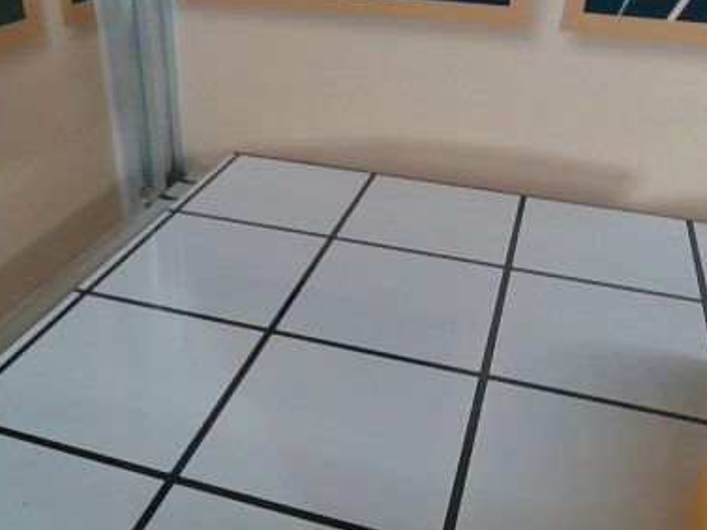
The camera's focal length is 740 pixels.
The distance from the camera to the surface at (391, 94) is 49.5 centimetres.
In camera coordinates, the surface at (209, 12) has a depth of 50.1 centimetres.
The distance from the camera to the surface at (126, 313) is 35.1 centimetres.
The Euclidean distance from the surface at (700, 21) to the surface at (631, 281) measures 15.2 centimetres.
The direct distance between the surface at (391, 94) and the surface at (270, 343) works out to 22.3 centimetres.
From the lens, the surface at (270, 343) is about 33.7 centimetres away.
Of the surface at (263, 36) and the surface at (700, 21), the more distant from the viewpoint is the surface at (263, 36).
